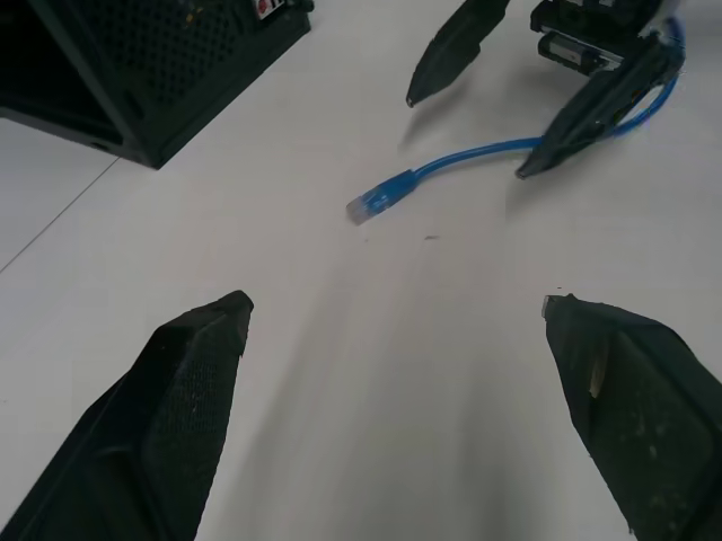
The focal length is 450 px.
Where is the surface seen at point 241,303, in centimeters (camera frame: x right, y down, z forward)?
(-2.7, 0.7, 9.9)

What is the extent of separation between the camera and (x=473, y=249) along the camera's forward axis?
0.21 m

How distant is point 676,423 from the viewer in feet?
0.20

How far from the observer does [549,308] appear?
100mm

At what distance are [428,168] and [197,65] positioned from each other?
16.6 centimetres

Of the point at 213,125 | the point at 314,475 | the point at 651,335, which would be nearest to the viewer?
the point at 651,335

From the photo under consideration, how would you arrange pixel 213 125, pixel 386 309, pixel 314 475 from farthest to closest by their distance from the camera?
1. pixel 213 125
2. pixel 386 309
3. pixel 314 475

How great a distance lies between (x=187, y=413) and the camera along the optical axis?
0.226 feet

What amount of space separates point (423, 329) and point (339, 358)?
38mm

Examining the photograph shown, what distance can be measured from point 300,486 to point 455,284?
10.5 centimetres

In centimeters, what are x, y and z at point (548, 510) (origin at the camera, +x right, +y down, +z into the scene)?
(6.0, 7.7, 14.2)

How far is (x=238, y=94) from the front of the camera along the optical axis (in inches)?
12.60

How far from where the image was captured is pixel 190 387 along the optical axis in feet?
0.23

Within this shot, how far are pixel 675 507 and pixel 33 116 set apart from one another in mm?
417

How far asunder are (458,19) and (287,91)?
138 mm

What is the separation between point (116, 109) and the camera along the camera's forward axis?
9.65 inches

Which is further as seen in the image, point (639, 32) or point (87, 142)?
point (87, 142)

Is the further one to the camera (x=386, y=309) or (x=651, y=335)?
(x=386, y=309)

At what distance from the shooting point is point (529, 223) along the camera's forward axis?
216 mm

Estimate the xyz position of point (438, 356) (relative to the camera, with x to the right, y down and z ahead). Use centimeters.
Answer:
(3.1, 3.4, 18.3)

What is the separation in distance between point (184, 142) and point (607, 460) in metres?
0.29

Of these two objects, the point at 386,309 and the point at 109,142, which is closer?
the point at 386,309

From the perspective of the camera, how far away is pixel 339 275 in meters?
0.21
